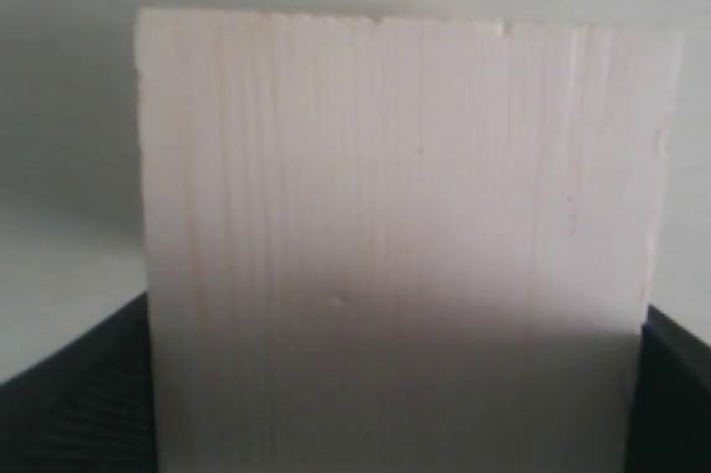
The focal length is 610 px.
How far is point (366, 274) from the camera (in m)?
0.085
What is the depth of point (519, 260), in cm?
8.5
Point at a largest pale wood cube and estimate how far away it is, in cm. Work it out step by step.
Pixel: (403, 212)
Edges: (146, 250), (653, 250)
Size in pixels = 653 - 146 = 507 px
Physical size ~ 7.0 cm
Distance = focal length * physical size / size in pixels = 610 * 7.0 / 507 = 8.4 cm
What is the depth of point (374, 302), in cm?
8.5
